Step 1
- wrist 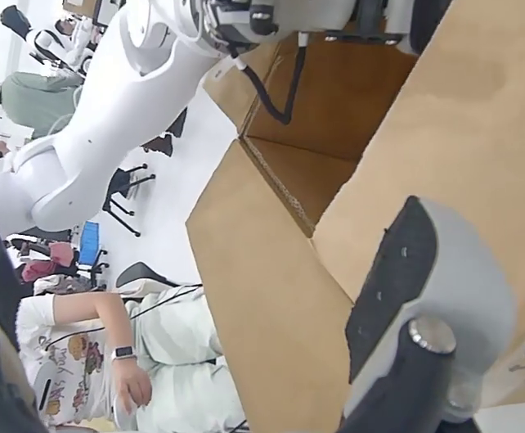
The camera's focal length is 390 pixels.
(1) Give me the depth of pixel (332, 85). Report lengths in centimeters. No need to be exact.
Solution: 40 centimetres.
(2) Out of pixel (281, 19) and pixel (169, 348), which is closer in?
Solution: Pixel (281, 19).
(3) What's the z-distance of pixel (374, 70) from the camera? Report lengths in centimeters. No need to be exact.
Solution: 41 centimetres.
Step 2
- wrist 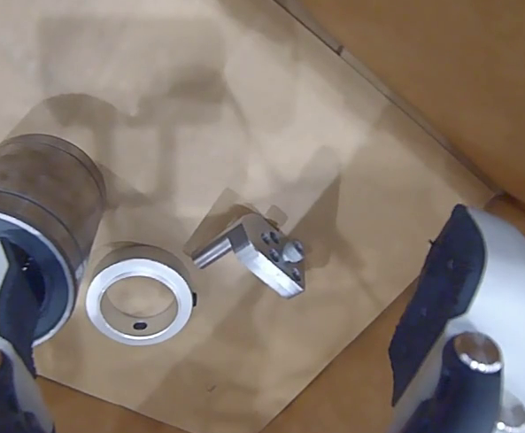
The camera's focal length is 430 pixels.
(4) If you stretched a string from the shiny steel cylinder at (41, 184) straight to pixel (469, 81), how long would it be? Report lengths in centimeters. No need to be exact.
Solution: 13 centimetres.
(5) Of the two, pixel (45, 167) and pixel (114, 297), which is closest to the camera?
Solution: Pixel (45, 167).
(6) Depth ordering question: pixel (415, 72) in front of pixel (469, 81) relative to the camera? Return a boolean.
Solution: False
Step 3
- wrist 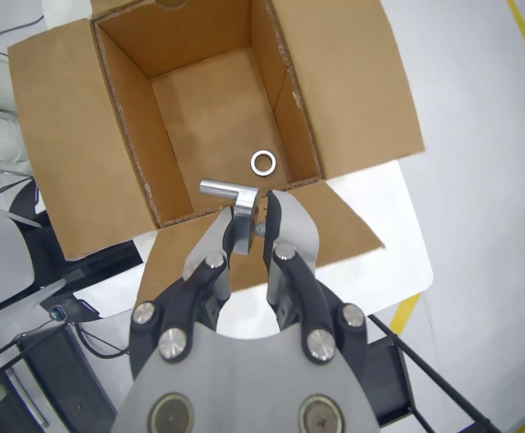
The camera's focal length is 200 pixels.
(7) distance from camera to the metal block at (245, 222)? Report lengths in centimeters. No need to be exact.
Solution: 11 centimetres.
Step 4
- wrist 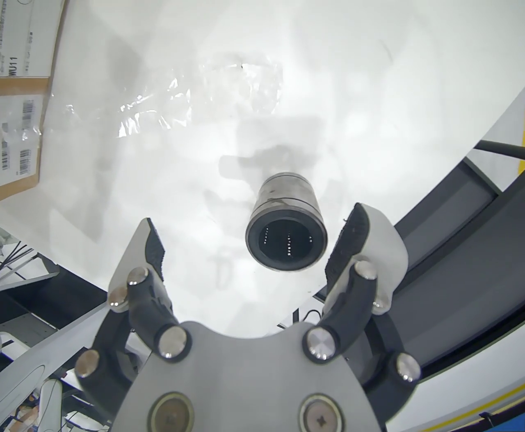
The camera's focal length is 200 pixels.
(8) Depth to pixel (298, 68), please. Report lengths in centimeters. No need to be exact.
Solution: 13 centimetres.
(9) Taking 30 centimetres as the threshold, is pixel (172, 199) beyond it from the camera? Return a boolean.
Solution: False
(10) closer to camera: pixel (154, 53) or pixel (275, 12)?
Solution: Pixel (275, 12).
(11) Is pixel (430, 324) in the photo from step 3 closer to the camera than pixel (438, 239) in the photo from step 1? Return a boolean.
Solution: False
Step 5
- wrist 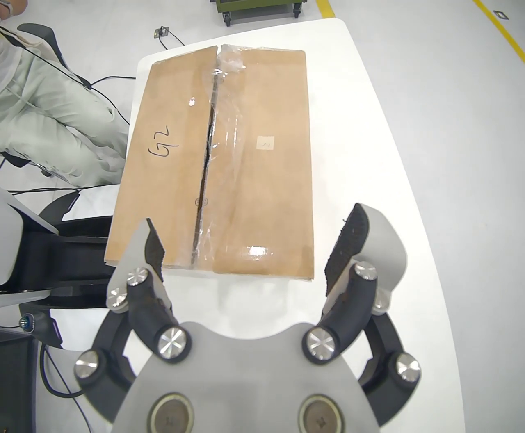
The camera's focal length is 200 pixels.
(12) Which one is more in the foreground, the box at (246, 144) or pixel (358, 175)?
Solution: The box at (246, 144).
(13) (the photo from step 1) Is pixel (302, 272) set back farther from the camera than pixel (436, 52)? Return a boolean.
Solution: True
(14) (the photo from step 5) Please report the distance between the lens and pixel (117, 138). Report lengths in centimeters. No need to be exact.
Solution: 76 centimetres.
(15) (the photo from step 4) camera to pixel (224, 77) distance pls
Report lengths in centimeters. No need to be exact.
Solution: 14 centimetres.
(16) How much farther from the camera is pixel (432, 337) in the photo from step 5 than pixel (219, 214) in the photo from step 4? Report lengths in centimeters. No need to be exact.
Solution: 8 centimetres.
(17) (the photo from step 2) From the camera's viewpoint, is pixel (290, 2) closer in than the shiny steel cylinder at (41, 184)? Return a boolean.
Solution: False
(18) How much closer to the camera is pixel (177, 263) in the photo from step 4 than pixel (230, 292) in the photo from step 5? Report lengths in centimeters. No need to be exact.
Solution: 10 centimetres.
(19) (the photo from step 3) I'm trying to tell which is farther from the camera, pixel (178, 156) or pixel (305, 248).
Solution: Pixel (178, 156).
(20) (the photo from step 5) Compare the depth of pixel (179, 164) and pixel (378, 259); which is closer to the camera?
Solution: Pixel (378, 259).
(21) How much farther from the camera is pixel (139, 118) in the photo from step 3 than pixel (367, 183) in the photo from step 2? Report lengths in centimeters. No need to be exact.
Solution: 10 centimetres.
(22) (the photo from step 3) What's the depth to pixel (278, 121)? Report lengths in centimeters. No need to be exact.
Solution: 37 centimetres.
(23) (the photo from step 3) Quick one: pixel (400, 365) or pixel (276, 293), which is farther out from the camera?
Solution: Pixel (400, 365).
